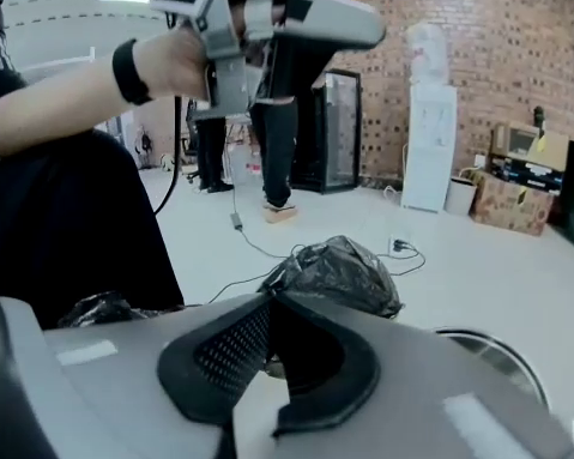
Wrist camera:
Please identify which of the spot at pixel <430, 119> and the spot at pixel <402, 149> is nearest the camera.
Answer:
Of the spot at pixel <402, 149> and the spot at pixel <430, 119>, the one nearer the lens is the spot at pixel <430, 119>.
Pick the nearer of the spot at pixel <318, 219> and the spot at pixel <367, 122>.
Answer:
Between the spot at pixel <318, 219> and the spot at pixel <367, 122>, the one that comes first in depth is the spot at pixel <318, 219>.
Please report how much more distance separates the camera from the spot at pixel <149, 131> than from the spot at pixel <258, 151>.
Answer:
In this image, the spot at pixel <149, 131> is behind the spot at pixel <258, 151> by roughly 7.0 feet.
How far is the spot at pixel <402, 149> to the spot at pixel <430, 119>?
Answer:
Between the spot at pixel <402, 149> and the spot at pixel <430, 119>, the distance is 1.7 feet.
